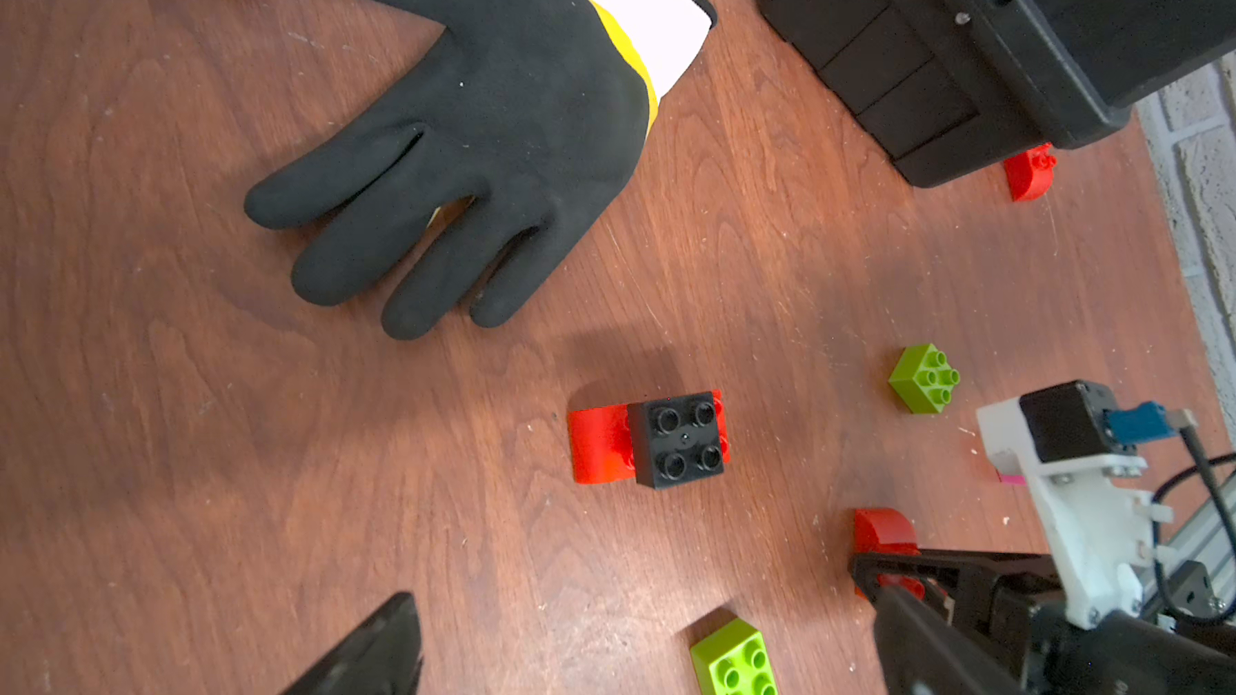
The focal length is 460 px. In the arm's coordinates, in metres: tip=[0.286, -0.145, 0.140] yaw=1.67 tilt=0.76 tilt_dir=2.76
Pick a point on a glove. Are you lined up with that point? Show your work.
Glove: pixel (512, 125)
Going straight down, the gripper lands at: (538, 510)
Gap right in the image ≈ -0.022 m
Gap up in the image ≈ 0.165 m
Image right, in the arm's axes = (cos(yaw), sin(yaw)) = (cos(1.67), sin(1.67)) = (-0.099, 0.995)
Image up, in the arm's axes = (-sin(yaw), cos(yaw)) = (-0.995, -0.099)
Move = gap right × image right + gap up × image up = -0.022 × (-0.099, 0.995) + 0.165 × (-0.995, -0.099) = (-0.162, -0.038) m
Target = tip + move = (0.286, -0.145) + (-0.162, -0.038) = (0.124, -0.183) m
Length of the move = √((-0.162)² + (-0.038)²) = 0.166 m
Lined up (within 0.02 m)? 0.166 ≥ 0.02, so no
